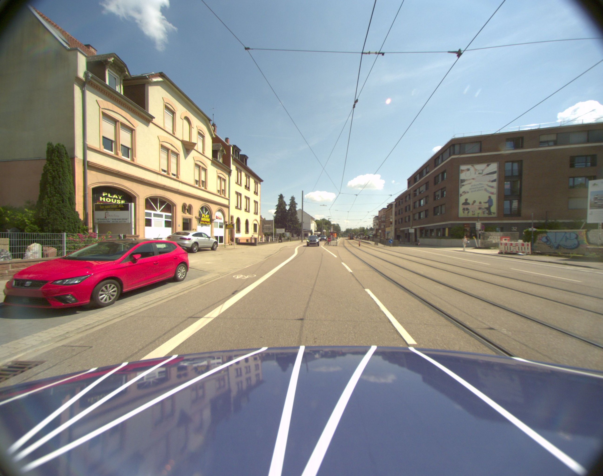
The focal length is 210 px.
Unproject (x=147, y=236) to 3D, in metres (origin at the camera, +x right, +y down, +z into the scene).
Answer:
(-10.87, -0.29, 14.82)

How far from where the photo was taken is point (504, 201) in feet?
115

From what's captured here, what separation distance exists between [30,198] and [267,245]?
901 inches

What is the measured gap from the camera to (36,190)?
10626mm

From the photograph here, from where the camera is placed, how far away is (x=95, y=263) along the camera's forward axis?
5135mm

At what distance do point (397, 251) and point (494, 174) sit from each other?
25.6m

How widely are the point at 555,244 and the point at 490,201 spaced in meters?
18.7

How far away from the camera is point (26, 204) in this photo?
10.5 metres

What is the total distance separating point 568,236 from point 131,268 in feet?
90.7

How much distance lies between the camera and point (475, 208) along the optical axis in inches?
1312

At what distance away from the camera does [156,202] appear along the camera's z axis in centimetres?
1569

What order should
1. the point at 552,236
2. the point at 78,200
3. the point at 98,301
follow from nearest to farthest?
the point at 98,301 < the point at 78,200 < the point at 552,236

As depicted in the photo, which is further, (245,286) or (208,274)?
(208,274)

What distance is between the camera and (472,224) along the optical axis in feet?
110

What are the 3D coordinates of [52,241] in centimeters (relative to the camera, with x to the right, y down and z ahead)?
(-1099, 4, 931)

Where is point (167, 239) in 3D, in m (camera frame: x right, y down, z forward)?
(-9.22, -0.08, 14.46)

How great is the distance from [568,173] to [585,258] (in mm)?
26948

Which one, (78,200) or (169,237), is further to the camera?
(169,237)

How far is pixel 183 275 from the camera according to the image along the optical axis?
7394 millimetres

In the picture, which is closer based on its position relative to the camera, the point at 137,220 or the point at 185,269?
the point at 185,269

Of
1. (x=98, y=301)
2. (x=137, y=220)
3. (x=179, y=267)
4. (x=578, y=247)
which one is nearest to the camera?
(x=98, y=301)

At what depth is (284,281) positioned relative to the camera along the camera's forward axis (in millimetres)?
7998

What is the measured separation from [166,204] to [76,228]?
695 cm
